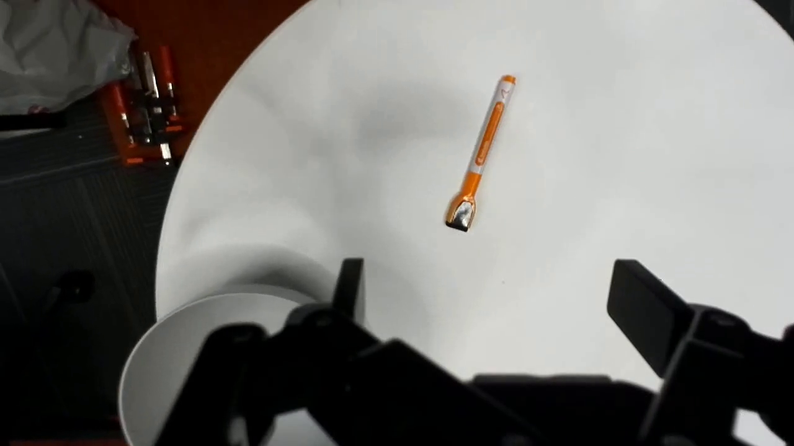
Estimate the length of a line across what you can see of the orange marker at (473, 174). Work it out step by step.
True size ~ 11.9 cm
Edges: (456, 228), (506, 76)
Apparent size = sqrt((506 - 456)**2 + (228 - 76)**2) = 160 px
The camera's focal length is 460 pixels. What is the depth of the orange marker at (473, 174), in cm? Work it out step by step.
Distance from the camera = focal length * true size / apparent size = 460 * 11.9 / 160 = 34.2 cm
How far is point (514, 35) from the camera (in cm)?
33.1
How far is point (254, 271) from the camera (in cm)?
36.3
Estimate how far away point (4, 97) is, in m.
0.835
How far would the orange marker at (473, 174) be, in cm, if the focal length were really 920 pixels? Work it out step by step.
Distance from the camera = focal length * true size / apparent size = 920 * 11.9 / 160 = 68.4 cm
